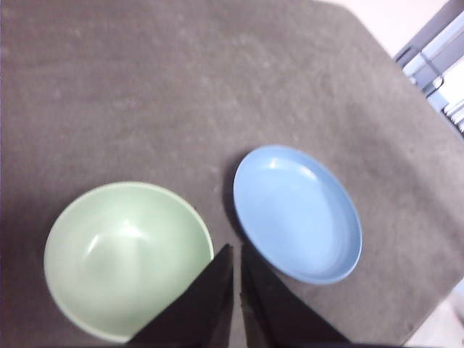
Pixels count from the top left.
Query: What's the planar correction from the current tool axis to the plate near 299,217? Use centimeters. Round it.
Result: 8 cm to the right, 15 cm down
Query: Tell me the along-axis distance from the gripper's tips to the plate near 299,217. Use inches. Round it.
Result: 12 in
